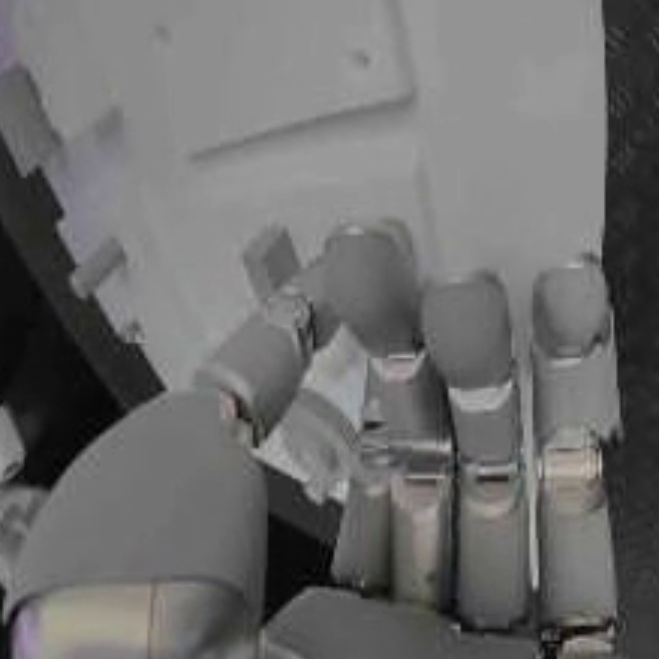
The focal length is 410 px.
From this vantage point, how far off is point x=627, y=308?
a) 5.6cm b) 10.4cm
b
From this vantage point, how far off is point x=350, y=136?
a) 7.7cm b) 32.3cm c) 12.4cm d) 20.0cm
c
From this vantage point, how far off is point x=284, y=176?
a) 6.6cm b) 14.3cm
b
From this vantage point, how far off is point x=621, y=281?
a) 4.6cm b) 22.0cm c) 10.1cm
c
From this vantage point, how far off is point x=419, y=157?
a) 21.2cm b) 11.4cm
b
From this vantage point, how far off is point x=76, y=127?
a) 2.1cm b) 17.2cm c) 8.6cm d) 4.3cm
b
